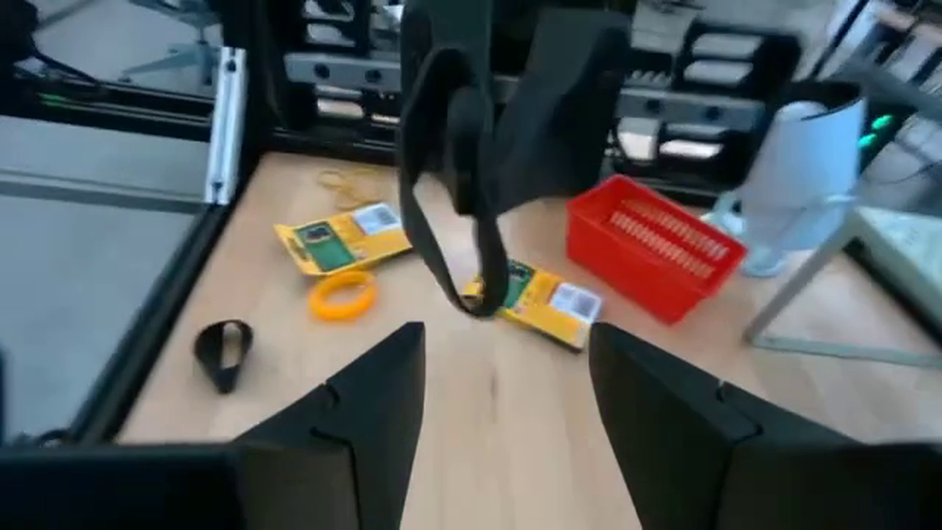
Q1. Is a left pan the correct fix for the black clip being off-centre?
A1. yes

Q2. If this photo were mirrored left-to-right, would the yellow packet located at (537, 301) then appear to the right of the black clip?
A2. no

